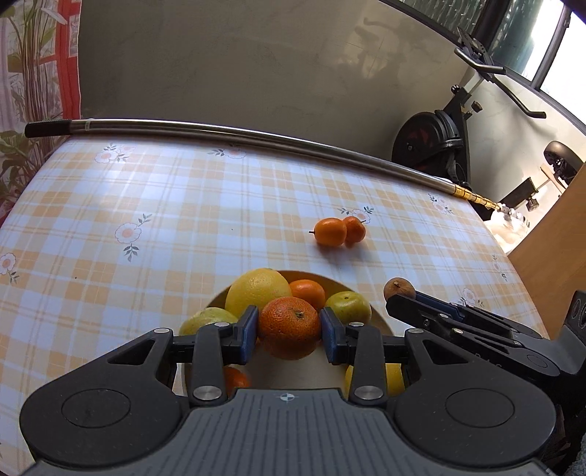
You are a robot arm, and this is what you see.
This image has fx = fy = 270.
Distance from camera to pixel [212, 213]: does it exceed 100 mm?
Yes.
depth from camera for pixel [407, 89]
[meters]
Around 1.282 m.
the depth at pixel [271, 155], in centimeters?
It's about 45.4 cm away.
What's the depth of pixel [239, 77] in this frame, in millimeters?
The camera is 1175 mm from pixel [239, 77].
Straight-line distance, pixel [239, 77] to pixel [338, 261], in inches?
approx 49.4 in
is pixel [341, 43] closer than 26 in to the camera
No.
